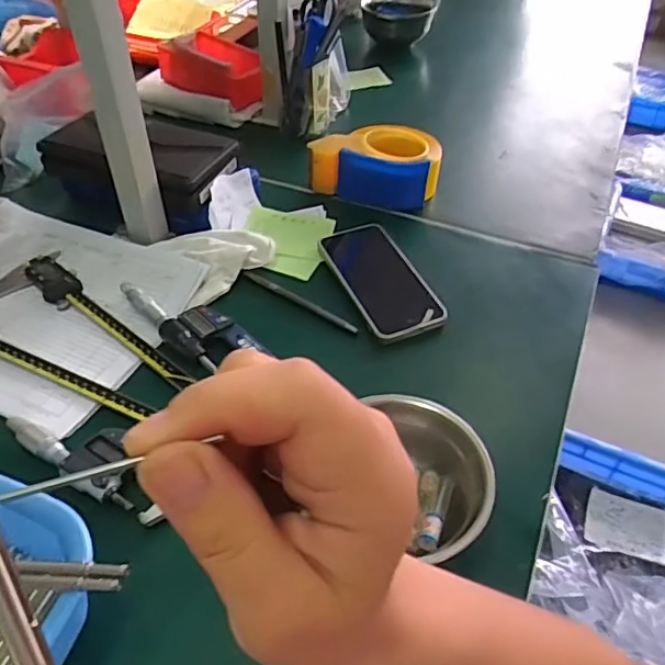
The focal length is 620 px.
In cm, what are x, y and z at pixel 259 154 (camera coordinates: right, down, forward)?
(-9.8, -23.9, 82.6)

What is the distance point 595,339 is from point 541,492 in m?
1.263

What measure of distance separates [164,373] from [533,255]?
37.9cm

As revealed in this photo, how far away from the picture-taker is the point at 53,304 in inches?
22.92

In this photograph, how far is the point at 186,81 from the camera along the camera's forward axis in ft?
2.679

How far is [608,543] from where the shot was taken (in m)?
0.806

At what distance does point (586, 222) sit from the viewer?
692 millimetres

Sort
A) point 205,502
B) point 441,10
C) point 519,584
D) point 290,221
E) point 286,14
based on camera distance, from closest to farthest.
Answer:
point 205,502 < point 519,584 < point 290,221 < point 286,14 < point 441,10

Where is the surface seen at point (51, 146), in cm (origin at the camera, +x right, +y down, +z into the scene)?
(-30.1, -19.9, 65.9)

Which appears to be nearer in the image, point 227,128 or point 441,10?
point 227,128

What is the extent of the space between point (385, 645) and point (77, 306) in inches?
18.79

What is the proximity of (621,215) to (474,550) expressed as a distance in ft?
4.551

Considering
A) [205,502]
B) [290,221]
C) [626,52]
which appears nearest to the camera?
[205,502]

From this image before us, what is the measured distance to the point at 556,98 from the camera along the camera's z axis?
92.1 cm

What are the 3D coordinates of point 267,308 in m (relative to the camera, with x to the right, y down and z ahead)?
(-0.063, -0.023, 0.593)

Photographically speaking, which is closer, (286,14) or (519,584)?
(519,584)

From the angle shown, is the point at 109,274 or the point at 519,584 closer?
the point at 519,584

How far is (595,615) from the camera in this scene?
0.725 meters

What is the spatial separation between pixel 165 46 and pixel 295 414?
0.806m

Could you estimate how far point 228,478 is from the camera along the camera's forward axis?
0.466 feet

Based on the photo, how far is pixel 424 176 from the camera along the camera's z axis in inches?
26.06

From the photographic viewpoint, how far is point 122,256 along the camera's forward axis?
60.4cm

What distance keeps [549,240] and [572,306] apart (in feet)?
0.430
